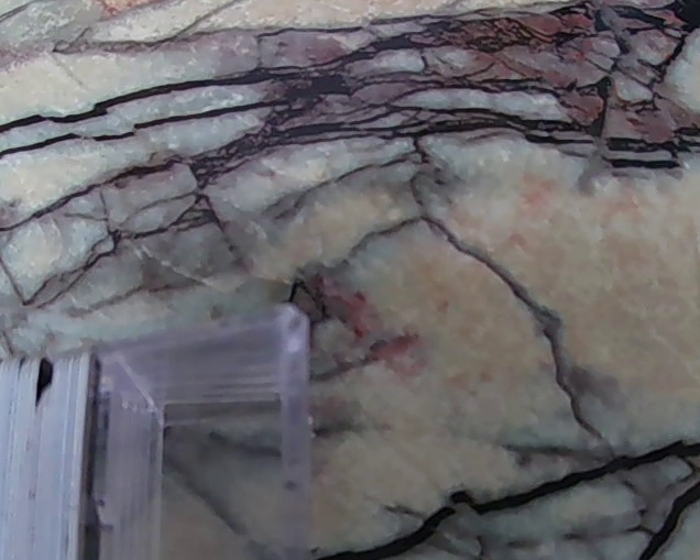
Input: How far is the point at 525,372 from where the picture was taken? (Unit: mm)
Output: Looks like 166 millimetres.
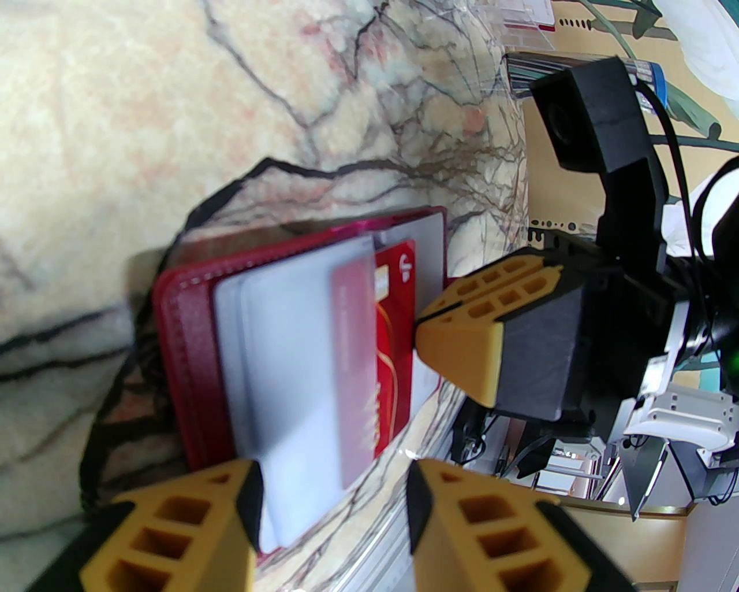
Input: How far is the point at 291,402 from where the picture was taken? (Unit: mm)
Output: Looks like 99 millimetres.
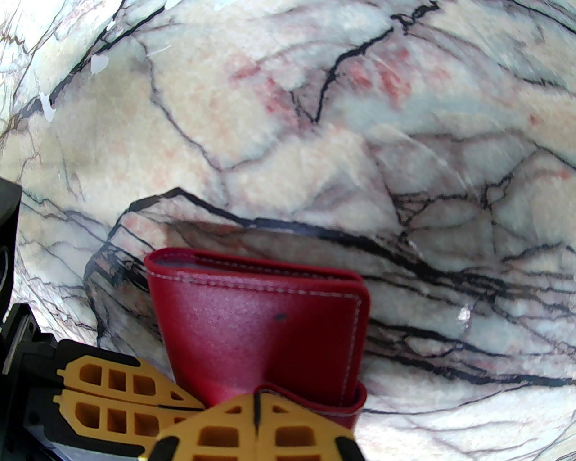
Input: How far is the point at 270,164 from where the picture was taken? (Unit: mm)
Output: Looks like 88 millimetres.
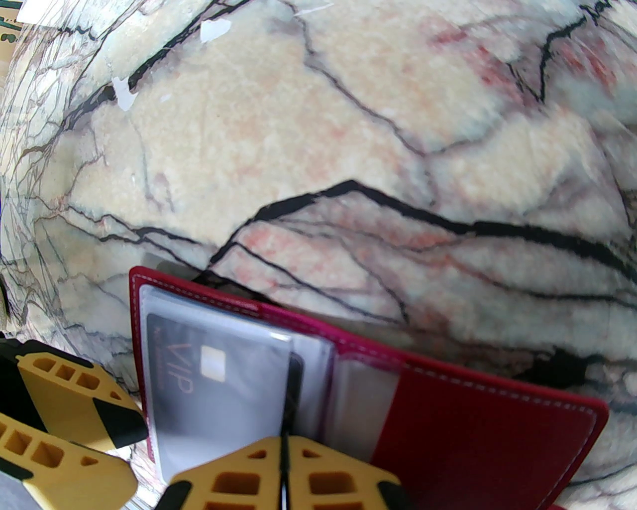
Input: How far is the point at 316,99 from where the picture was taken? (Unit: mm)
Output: Looks like 80 millimetres.
